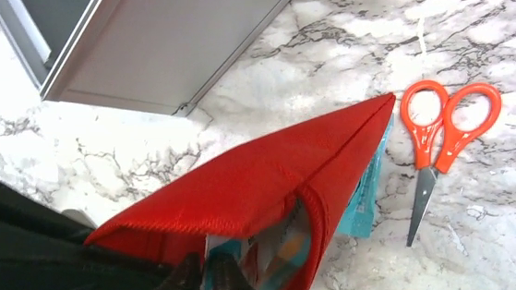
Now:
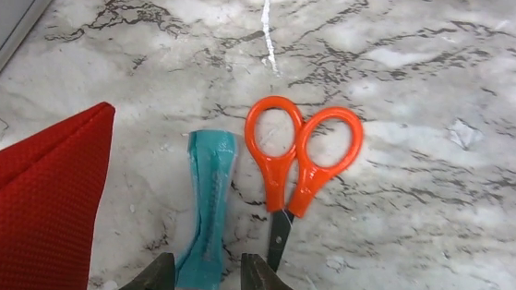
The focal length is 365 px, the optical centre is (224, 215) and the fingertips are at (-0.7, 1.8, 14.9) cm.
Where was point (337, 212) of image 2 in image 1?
[477, 168]
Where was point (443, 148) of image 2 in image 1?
out of view
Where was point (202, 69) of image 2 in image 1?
[368, 67]
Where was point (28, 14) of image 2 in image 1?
[244, 42]
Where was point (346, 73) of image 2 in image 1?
[486, 59]
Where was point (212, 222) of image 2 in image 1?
[369, 179]
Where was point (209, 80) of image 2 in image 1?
[372, 74]
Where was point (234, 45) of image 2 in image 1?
[394, 48]
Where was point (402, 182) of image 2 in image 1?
out of view
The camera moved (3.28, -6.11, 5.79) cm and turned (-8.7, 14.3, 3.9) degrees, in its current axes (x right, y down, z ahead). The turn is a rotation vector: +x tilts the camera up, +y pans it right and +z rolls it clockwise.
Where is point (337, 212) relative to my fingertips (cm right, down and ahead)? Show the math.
Same point in image 1: (477, 168)
Lens distortion: small
Corrected for the turn = (477, 168) rotated by (8.7, -14.3, -3.9) degrees = (361, 107)
Parallax in y = 107 - 212 = -105 px
Pixels from centre = 107 - 215 = -108 px
Depth = (focal length × move down - pixels from centre × move ahead) / parallax = (365 × (-6.11) - (-108) × 5.79) / (-105) = (-2230.15 - (-625.32)) / (-105) = -1604.83 / (-105) = 15.3 cm
Right of the camera = (x - centre x) × depth / focal length = (337 - 224) × 15.3 / 365 = 4.7 cm
Down from the camera = (y - centre y) × depth / focal length = (212 - 215) × 15.3 / 365 = -0.1 cm
Offset = (right, down, depth) - fingertips = (4.7, -0.1, 15.3) - (-0.7, 1.8, 14.9) = (5.4, -1.9, 0.4) cm
Would closing now pinch that exact spot? no
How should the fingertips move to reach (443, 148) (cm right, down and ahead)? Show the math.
Same point in image 1: out of view, so can't triangulate
Depth ≈ 13.2 cm
Right of the camera = (x - centre x) × depth / focal length = (443 - 224) × 13.2 / 365 = 7.9 cm
Down from the camera = (y - centre y) × depth / focal length = (148 - 215) × 13.2 / 365 = -2.4 cm
Offset = (right, down, depth) - fingertips = (7.9, -2.4, 13.2) - (-0.7, 1.8, 14.9) = (8.6, -4.2, -1.7) cm
Would closing now pinch that exact spot? no
